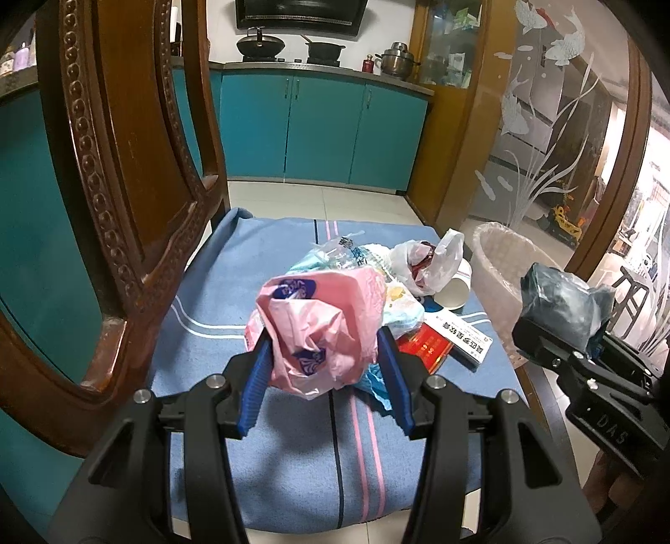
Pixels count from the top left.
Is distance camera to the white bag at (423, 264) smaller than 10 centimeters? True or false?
False.
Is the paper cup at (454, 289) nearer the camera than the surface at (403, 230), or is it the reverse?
The nearer one is the paper cup at (454, 289).
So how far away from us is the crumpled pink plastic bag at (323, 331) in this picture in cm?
The depth is 10 centimeters.
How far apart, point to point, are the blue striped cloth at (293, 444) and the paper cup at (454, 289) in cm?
Just about 26 centimeters.
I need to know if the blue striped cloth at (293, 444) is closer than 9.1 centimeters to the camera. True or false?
False.
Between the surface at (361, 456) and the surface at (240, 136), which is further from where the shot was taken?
It's the surface at (240, 136).
